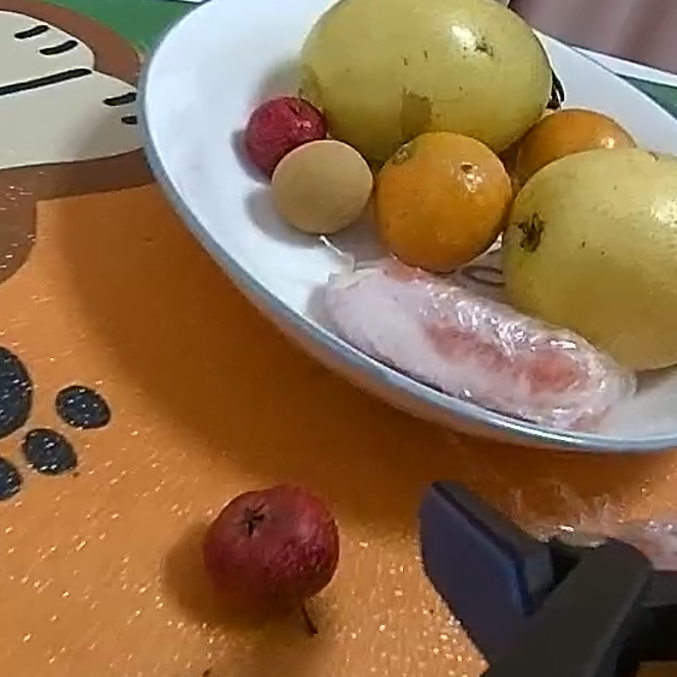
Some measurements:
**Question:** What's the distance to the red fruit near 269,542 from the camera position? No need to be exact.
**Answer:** 165 mm

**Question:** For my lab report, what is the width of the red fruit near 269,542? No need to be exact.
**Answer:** 27 mm

